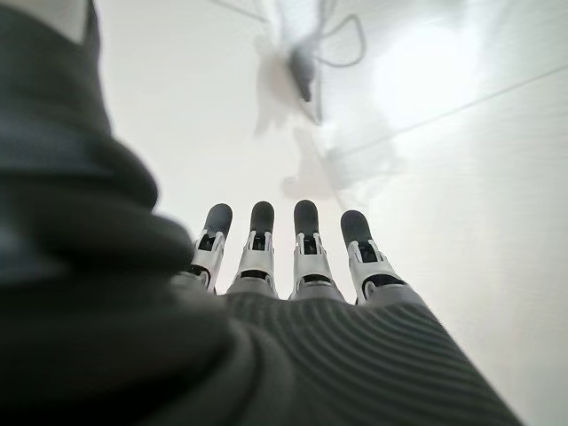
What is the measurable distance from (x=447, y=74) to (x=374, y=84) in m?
0.102

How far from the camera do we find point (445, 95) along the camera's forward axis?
39.8cm

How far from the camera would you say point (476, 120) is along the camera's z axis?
401 mm

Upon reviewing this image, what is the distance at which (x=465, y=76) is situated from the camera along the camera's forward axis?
0.383 meters

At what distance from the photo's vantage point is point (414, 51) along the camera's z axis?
1.261ft

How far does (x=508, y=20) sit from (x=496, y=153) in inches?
7.13

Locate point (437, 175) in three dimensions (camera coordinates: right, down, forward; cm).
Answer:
(29.1, -6.5, 44.0)

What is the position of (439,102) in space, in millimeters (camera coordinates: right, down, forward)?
(271, -171, 403)

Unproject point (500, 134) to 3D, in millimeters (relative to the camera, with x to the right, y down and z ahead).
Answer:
(365, -122, 400)

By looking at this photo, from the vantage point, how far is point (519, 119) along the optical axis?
0.385 metres

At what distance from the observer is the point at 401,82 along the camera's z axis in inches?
15.87

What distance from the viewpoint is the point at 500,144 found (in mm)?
405

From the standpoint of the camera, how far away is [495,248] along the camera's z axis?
461 mm

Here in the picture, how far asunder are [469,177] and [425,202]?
75 millimetres

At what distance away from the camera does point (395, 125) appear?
1.395ft
